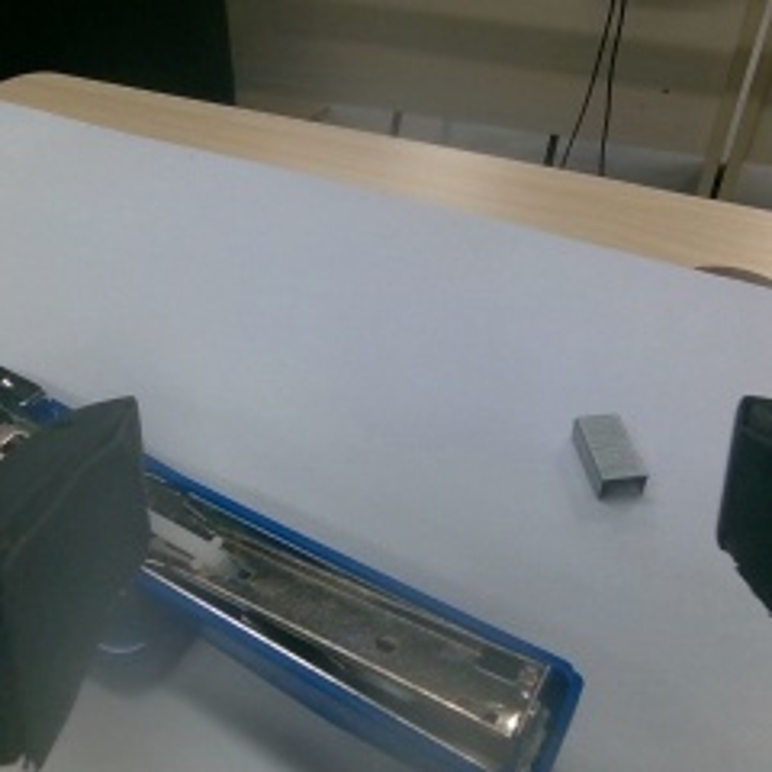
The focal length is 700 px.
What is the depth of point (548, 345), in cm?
23.4
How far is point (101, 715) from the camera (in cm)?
15.1
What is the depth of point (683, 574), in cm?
16.9
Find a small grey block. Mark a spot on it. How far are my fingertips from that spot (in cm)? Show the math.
Where the fingertips would meet: pixel (427, 425), depth: about 11.2 cm
Small grey block: pixel (612, 461), depth: about 18.7 cm
Forward = object depth - fingertip depth = 18.7 - 11.2 = 7.5 cm
Right of the fingertips: about 5.6 cm
Down from the fingertips: about 1.4 cm
Distance = sqrt(forward^2 + right^2 + down^2) = sqrt(7.5^2 + 5.6^2 + 1.4^2) = 9.5 cm
